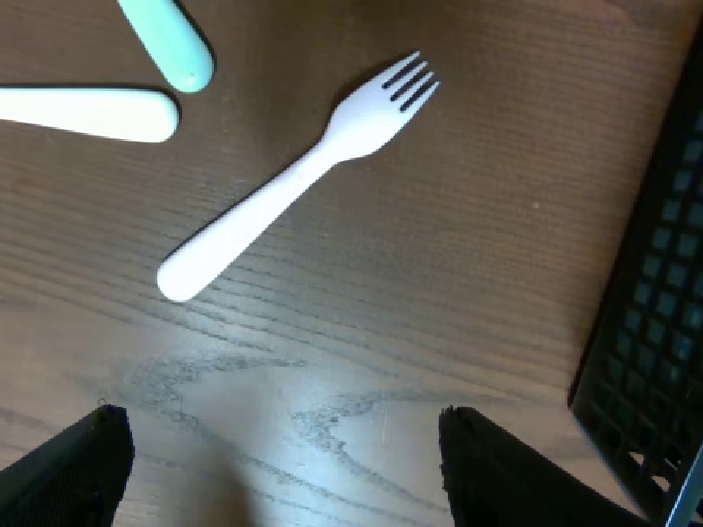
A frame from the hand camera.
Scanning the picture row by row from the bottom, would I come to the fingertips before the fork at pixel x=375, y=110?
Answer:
Yes
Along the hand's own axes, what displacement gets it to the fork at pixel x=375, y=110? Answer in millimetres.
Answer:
Right: 41 millimetres, up: 42 millimetres, forward: 143 millimetres
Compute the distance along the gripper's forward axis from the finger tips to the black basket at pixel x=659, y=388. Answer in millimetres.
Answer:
Roughly 73 millimetres
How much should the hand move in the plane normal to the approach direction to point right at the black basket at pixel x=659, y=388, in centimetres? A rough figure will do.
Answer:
Right: 15 centimetres, down: 5 centimetres
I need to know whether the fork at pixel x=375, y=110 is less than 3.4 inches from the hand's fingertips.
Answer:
No
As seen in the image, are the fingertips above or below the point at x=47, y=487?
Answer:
Above
